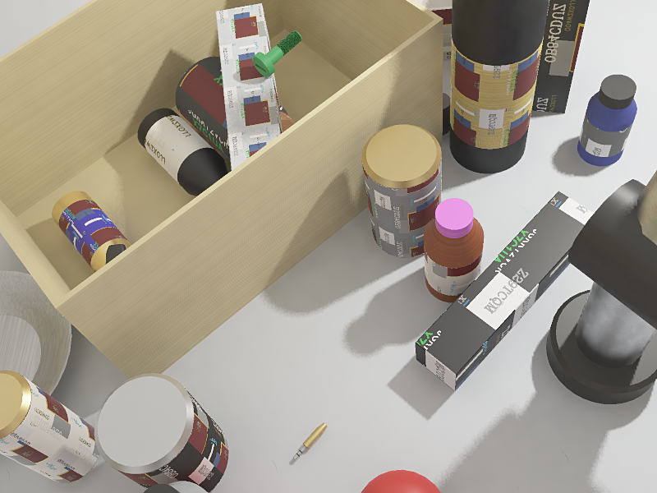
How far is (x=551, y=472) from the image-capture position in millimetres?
573

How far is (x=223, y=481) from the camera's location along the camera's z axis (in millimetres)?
603

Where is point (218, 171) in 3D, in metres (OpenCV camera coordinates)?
(-0.109, -0.074, 0.715)

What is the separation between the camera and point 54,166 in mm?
762

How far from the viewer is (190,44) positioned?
2.559 ft

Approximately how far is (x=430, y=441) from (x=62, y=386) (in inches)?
13.26

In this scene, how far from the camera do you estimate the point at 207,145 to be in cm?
73.2

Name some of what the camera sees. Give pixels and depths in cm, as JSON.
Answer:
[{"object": "bottle", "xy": [452, 250], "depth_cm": 58.7}]

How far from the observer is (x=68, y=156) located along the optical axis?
0.77 metres

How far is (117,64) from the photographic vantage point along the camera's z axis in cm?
73.3

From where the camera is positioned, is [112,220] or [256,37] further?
[112,220]

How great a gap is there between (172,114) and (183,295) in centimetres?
23.7

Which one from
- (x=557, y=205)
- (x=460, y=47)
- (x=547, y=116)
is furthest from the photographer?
(x=547, y=116)

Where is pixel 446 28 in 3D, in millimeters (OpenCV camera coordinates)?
(124, -230, 766)

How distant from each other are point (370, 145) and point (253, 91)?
0.430 ft

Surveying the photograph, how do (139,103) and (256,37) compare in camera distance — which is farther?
(139,103)

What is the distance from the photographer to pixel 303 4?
0.78m

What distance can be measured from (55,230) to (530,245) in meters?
0.47
